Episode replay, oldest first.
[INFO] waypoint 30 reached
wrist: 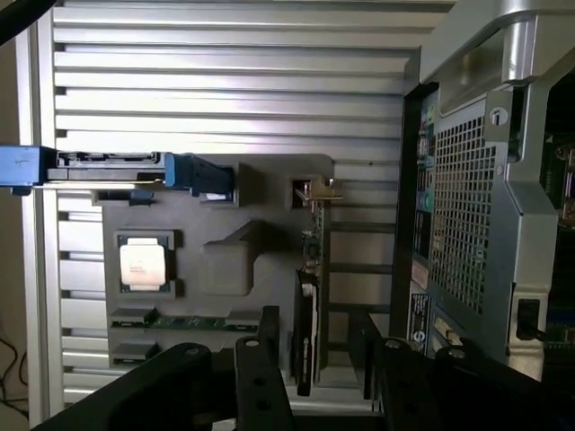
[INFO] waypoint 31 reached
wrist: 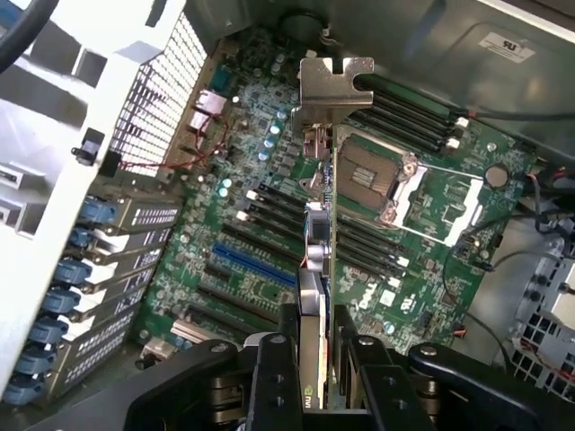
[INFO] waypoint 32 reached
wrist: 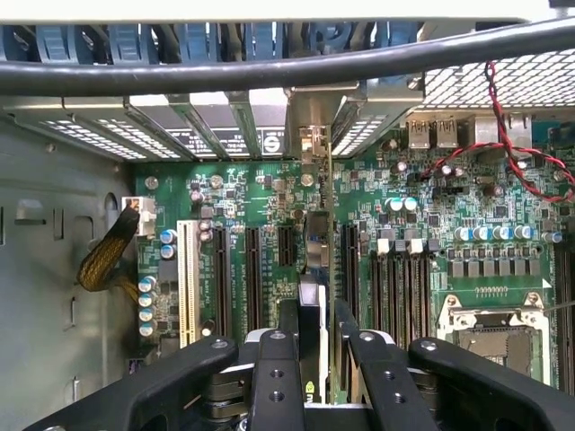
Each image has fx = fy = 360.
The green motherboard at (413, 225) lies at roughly 234 mm from the camera.
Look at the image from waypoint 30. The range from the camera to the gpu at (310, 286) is 259 mm.
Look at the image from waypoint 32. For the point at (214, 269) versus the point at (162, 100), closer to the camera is the point at (162, 100).
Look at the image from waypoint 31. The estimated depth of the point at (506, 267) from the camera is 339 mm.
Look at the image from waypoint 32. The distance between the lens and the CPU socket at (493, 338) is 232 mm.
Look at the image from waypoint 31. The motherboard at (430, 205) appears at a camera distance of 329 mm.
